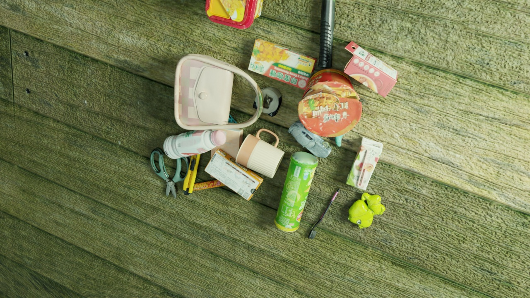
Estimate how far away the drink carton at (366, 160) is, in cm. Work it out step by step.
Edges: (373, 140), (356, 187)
Physical size ≈ 12.4 cm
Size in pixels = √((373 − 356)² + (187 − 140)²) = 50 px
Focal length ≈ 380 px
Depth = focal length × physical size / size in pixels = 380 × 12.4 / 50 = 94.2 cm
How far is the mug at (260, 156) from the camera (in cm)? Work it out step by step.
Edges: (271, 131), (252, 170)
Physical size ≈ 11.5 cm
Size in pixels = √((271 − 252)² + (170 − 131)²) = 43 px
Depth = focal length × physical size / size in pixels = 380 × 11.5 / 43 = 101.6 cm
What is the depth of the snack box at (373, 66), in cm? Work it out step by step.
Edges: (344, 48), (396, 82)
Physical size ≈ 13.4 cm
Size in pixels = √((396 − 344)² + (82 − 48)²) = 62 px
Depth = focal length × physical size / size in pixels = 380 × 13.4 / 62 = 82.1 cm
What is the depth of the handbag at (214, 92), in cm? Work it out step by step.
Edges: (173, 92), (261, 92)
Physical size ≈ 22.4 cm
Size in pixels = 261 − 173 = 88 px
Depth = focal length × physical size / size in pixels = 380 × 22.4 / 88 = 96.7 cm
